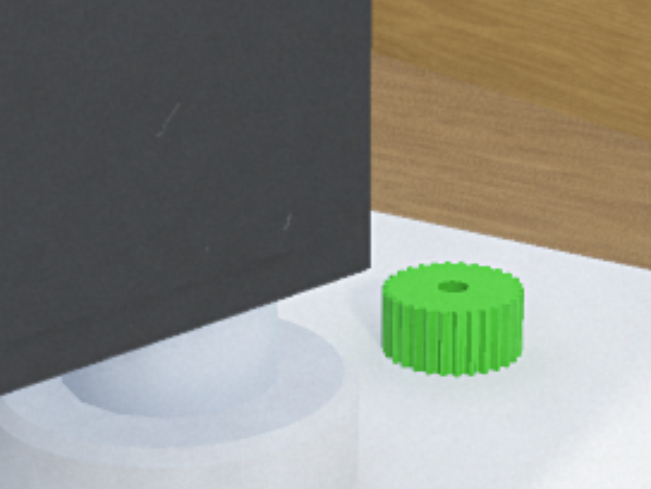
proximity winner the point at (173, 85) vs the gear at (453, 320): the point at (173, 85)
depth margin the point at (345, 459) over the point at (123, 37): 16.8 cm
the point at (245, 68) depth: 42.6 cm
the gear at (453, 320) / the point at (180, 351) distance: 13.7 cm
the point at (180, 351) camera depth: 54.6 cm
